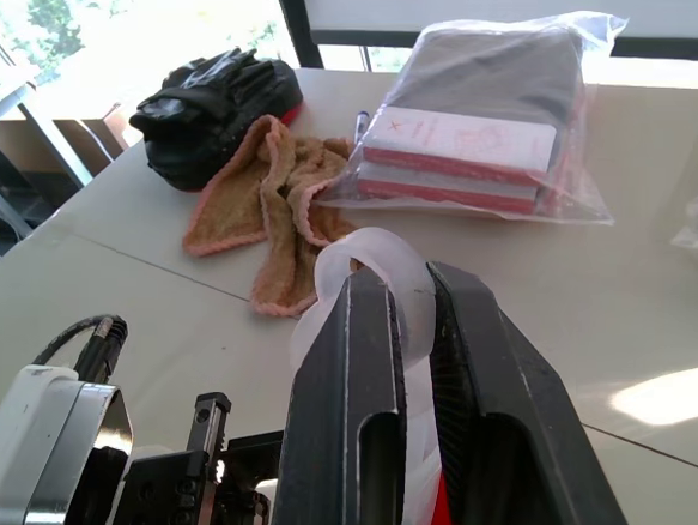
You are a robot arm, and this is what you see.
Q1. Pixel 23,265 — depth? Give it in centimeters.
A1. The depth is 55.5 cm.

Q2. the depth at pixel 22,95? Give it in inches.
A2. The depth is 48.0 in.

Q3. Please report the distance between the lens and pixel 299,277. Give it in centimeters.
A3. Roughly 43.2 cm.

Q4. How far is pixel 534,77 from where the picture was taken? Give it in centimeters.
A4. That's 47.3 cm.

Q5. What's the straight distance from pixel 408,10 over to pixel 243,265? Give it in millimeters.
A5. Approximately 695 mm.

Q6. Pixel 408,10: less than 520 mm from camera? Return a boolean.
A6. false

